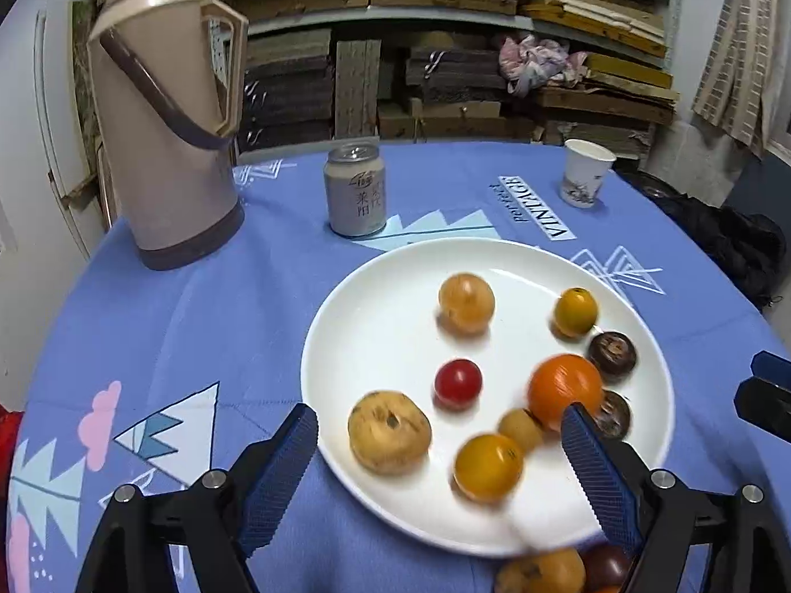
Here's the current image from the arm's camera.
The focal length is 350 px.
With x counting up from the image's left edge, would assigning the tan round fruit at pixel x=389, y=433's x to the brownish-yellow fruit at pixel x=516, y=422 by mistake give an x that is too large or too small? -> Too small.
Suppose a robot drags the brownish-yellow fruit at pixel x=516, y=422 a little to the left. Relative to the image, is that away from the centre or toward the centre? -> Toward the centre.
